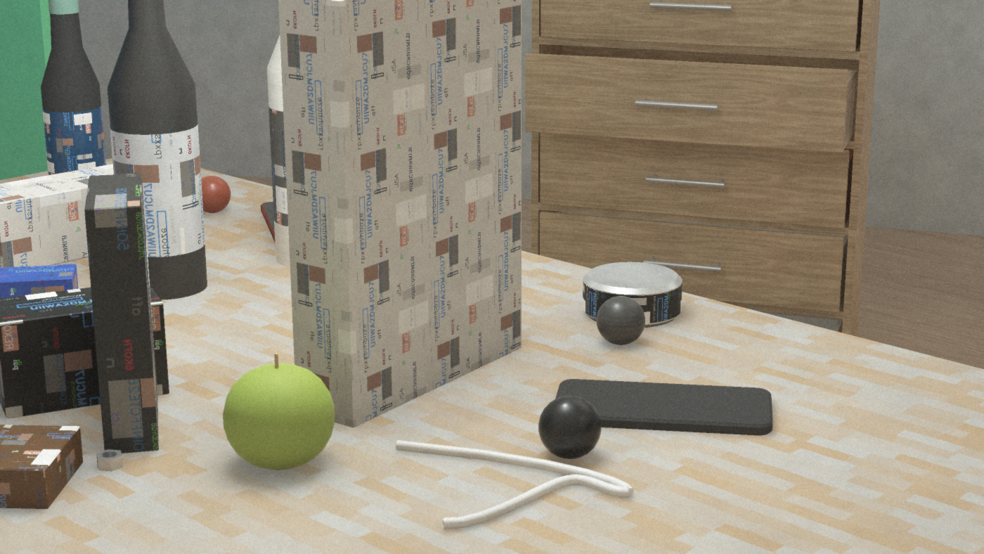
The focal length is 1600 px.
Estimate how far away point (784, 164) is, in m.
2.84
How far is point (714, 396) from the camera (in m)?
1.17
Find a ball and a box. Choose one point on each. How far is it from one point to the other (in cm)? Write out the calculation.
Ball: at (620, 320), depth ≈ 128.2 cm
Box: at (122, 312), depth ≈ 106.9 cm
Gap across the image ≈ 35.1 cm
Depth gap = 128.2 - 106.9 = 21.3 cm
Total distance = sqrt(gap across the image^2 + depth gap^2) = sqrt(35.1^2 + 21.3^2) = 41.1 cm
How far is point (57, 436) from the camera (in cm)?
105.7
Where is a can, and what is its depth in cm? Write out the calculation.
Pixel: (637, 286)
Edges: (583, 294), (681, 294)
Span in the image = 681 - 583 = 98 px
True span ≈ 8.3 cm
Depth = focal length * true span / span in the image = 1600 * 8.3 / 98 = 135.5 cm
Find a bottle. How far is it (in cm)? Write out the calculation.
Pixel: (70, 97)
Edges: (41, 88), (99, 83)
Span in the image = sqrt((99 - 41)^2 + (88 - 83)^2) = 58 px
True span ≈ 5.9 cm
Depth = focal length * true span / span in the image = 1600 * 5.9 / 58 = 162.8 cm
